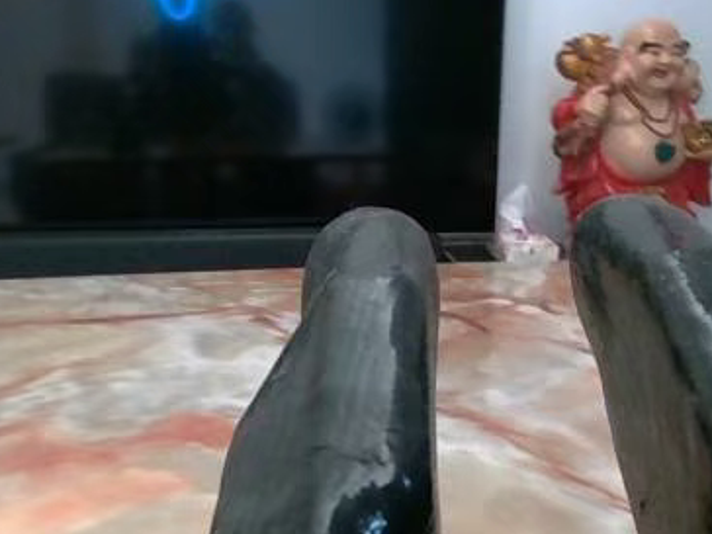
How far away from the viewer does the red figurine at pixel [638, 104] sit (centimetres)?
135.2 centimetres, roughly.

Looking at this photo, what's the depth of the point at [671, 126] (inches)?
Its depth is about 53.4 inches.

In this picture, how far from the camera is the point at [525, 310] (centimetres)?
I'd say 69.2 centimetres.

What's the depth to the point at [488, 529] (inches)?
Roughly 14.5 inches.

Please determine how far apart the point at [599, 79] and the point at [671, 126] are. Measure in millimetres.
They're about 157 millimetres apart.

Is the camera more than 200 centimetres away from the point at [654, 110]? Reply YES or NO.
NO

